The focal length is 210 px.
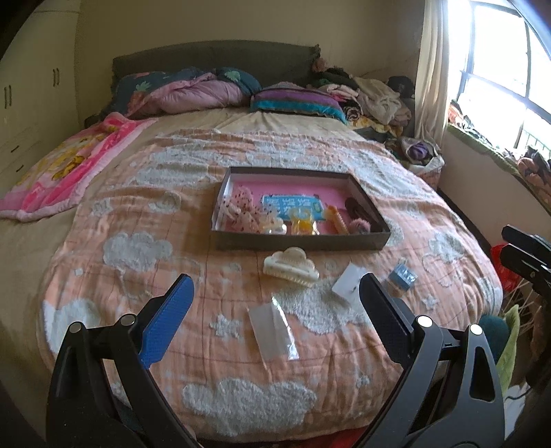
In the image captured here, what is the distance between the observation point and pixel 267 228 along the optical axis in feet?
1.098

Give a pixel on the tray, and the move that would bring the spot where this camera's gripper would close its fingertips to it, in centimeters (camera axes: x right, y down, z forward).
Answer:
(299, 241), offset (3.8, -0.2, 18.8)

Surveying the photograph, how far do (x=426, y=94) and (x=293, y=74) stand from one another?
50.80 inches

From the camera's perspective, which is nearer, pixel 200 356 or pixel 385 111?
pixel 200 356

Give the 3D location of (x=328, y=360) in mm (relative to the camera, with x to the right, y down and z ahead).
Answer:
(64, 169, 209)

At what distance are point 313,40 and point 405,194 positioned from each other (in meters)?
2.117

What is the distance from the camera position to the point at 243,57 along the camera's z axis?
62.27 inches

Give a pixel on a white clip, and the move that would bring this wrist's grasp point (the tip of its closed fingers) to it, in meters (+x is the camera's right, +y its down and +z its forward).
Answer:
[291,267], offset (0.022, 0.028, 0.145)

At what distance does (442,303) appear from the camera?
261 millimetres

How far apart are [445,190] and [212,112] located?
6.493ft

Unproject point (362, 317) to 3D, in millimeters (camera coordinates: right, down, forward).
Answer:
(120, 135, 252)

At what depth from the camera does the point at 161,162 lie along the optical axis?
21.45 inches

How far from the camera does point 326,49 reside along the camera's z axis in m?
1.677

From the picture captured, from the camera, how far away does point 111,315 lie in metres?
0.203

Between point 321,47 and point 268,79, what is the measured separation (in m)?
0.738

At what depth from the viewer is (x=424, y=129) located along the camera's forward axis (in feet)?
4.747

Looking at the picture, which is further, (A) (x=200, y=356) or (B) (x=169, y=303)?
(A) (x=200, y=356)

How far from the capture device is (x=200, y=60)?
152.0 centimetres

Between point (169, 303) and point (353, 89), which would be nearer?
point (169, 303)
